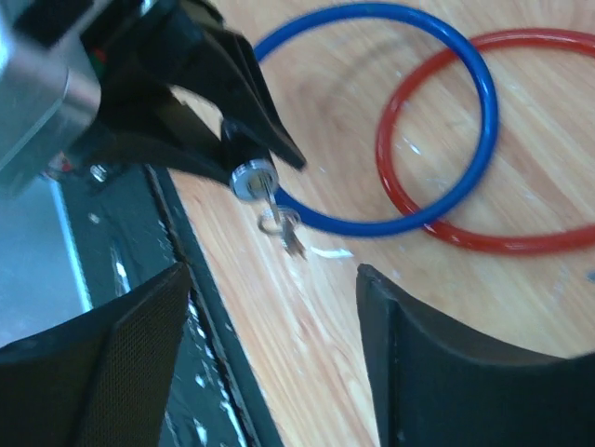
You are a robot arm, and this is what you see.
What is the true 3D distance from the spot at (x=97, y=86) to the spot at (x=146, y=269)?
~33.9 cm
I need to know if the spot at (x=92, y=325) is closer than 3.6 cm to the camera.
No
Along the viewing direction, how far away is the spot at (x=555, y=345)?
~26.2 cm
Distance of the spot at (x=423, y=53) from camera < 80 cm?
Yes
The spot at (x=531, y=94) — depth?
~29.5 cm
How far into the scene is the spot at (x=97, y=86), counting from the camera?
~9.4 cm
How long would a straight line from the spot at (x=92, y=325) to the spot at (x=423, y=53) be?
~33.2 cm
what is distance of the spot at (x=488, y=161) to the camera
~29.1 cm
